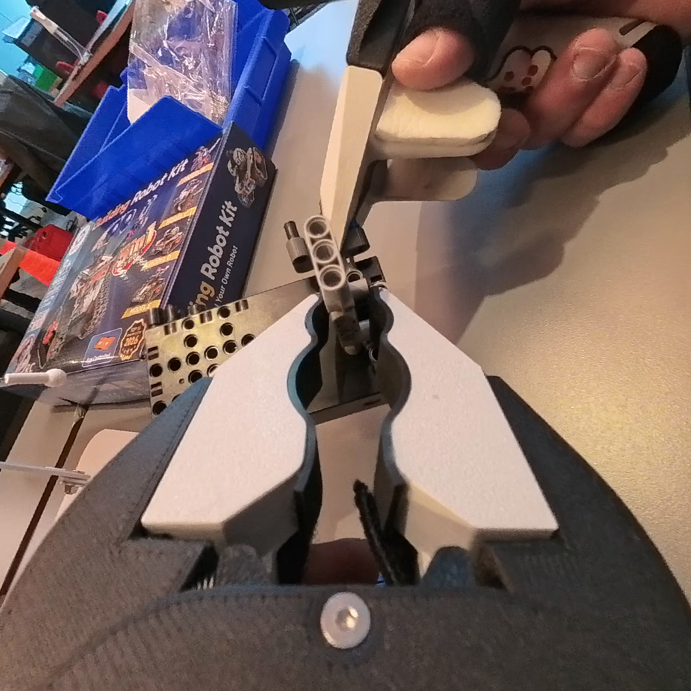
Operator: how far away is the surface at (165, 255) from the camera in this shot
Report lengths in millimetres.
Robot: 312 millimeters.
Operator: how far away is the surface at (206, 495) from the camera in this shot
Report lengths in millimetres.
Robot: 69 millimeters.
Operator: how far away is the surface at (7, 447) from the camera in this shot
Report lengths in millimetres.
Robot: 1129 millimeters.
Operator: how far away is the surface at (301, 680) from the camera in this shot
Report lengths in millimetres.
Robot: 45 millimeters.
Operator: how far away is the surface at (177, 347) from the camera in this shot
Report lengths in millimetres.
Robot: 167 millimeters.
Operator: how far away is the surface at (385, 413) from the camera in this shot
Report lengths in millimetres.
Robot: 209 millimeters.
Operator: How far would I have to move to get from the surface at (165, 255) to the surface at (385, 413) in a straight line? Report lengths in millimetres.
Robot: 217 millimeters.
